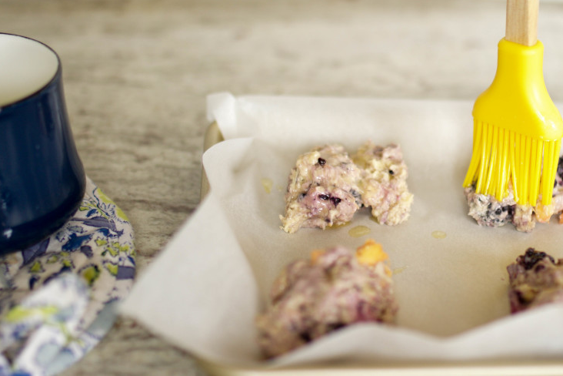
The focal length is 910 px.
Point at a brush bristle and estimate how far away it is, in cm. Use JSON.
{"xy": [512, 165], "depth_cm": 41.2}
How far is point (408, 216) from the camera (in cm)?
42.2
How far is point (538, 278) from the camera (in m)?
0.370
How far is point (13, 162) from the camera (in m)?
0.352
